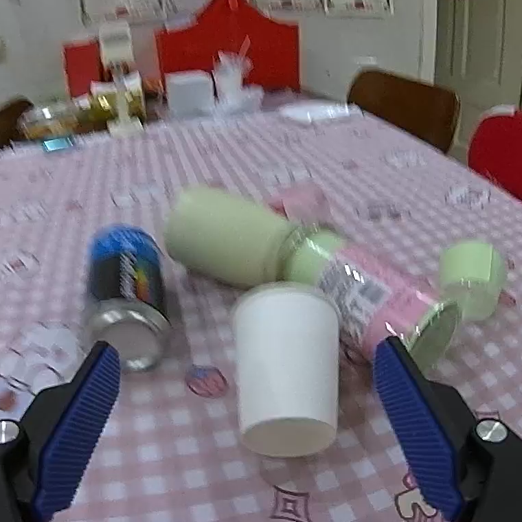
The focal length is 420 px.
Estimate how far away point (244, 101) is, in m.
0.929
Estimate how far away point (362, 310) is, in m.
0.266
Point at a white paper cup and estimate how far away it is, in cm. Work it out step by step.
Position in the image: (286, 367)
Edge pixels: (235, 370), (339, 370)
Apparent size = 339 − 235 = 104 px
Actual size ≈ 6.0 cm
Distance = focal length × actual size / apparent size = 420 × 6.0 / 104 = 24.2 cm
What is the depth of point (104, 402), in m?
0.104
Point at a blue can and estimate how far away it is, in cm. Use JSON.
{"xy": [128, 292], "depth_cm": 27.5}
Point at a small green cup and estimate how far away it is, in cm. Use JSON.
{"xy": [475, 278], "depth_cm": 29.2}
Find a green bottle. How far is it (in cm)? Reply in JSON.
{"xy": [235, 237], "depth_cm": 34.6}
